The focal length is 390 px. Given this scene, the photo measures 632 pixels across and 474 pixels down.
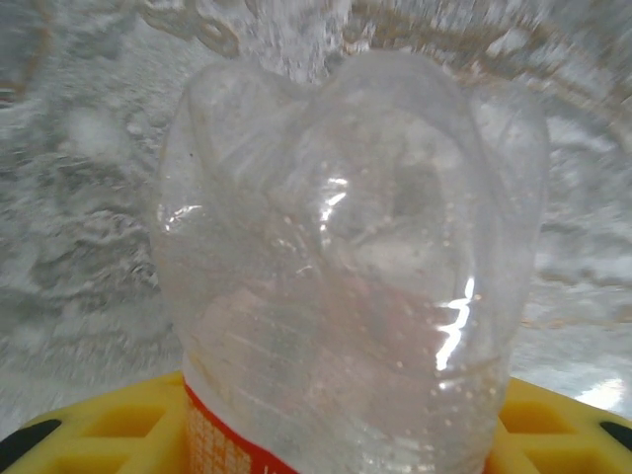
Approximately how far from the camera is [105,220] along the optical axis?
5.31 inches

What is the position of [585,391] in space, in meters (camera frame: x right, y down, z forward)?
(0.099, 0.058, 0.144)

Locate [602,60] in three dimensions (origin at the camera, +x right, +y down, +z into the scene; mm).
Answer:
(112, -70, 152)

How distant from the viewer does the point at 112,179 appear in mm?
136

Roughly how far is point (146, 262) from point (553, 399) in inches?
4.87

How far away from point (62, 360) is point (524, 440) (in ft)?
0.461

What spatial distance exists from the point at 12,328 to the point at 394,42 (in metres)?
0.170

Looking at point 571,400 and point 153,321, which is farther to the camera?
point 153,321

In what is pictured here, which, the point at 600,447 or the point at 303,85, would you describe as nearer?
the point at 600,447

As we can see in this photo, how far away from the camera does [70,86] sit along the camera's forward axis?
0.448ft

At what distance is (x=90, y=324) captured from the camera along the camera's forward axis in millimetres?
133

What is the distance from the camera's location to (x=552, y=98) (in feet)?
0.491

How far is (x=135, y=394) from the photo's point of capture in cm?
7.2

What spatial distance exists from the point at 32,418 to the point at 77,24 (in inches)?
5.45

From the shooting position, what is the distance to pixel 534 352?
144mm

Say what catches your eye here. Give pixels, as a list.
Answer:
- clear bottle [346,277]

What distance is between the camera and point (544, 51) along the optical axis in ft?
0.493
